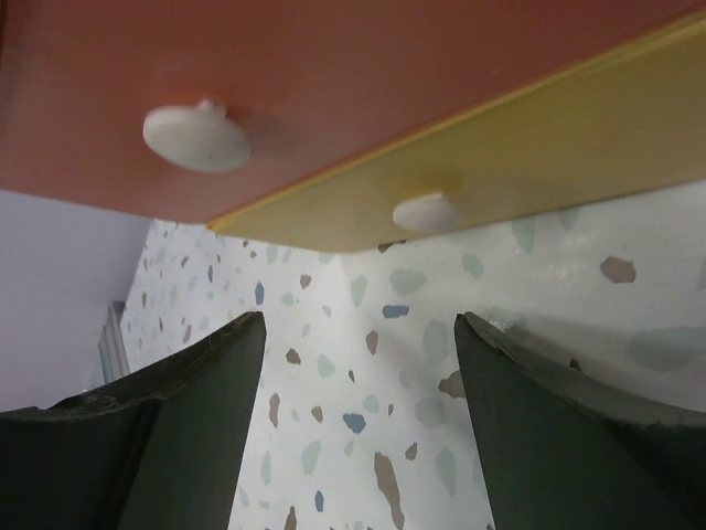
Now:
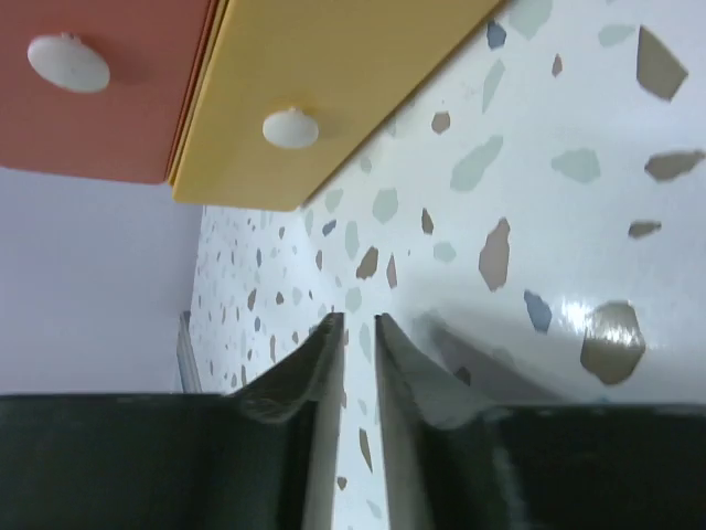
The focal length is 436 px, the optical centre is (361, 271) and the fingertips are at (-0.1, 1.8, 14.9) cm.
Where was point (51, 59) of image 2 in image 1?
[182, 139]
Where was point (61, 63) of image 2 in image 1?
[196, 146]
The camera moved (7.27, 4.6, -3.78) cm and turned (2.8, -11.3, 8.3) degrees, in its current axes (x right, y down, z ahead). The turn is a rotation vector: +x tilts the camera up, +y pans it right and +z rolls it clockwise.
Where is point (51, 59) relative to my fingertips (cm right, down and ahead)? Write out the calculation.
In image 1: (182, 139)
Lens distortion: small
Without the rotation = (182, 139) rotated by (-2.8, 11.3, -8.3) degrees = (263, 188)
Shift in x = 263 - 51 = 212 px
Pixels from centre = 263 - 361 = -98 px
Depth = (focal length * move right - pixels from centre * move ahead) / shift = (436 * 7.27 - (-98) * (-3.78)) / 212 = (3169.72 - 370.44) / 212 = 2799.28 / 212 = 13.2 cm
Right of the camera ≈ -9.6 cm
Down from the camera ≈ -6.5 cm
From the fingertips = (right, down, depth) - fingertips = (-9.6, -6.5, 13.2) - (-0.1, 1.8, 14.9) = (-9.5, -8.3, -1.7) cm
Would closing now pinch that exact spot? no
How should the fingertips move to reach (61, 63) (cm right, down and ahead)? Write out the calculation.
In image 1: (196, 146)
Lens distortion: small
Without the rotation = (196, 146) rotated by (-2.8, 11.3, -8.3) degrees = (276, 192)
Shift in x = 276 - 61 = 215 px
Pixels from centre = 276 - 361 = -85 px
Depth = (focal length * move right - pixels from centre * move ahead) / shift = (436 * 7.27 - (-85) * (-3.78)) / 215 = (3169.72 - 321.3) / 215 = 2848.42 / 215 = 13.2 cm
Right of the camera ≈ -9.2 cm
Down from the camera ≈ -6.5 cm
From the fingertips = (right, down, depth) - fingertips = (-9.2, -6.5, 13.2) - (-0.1, 1.8, 14.9) = (-9.1, -8.3, -1.7) cm
Would closing now pinch that exact spot? no
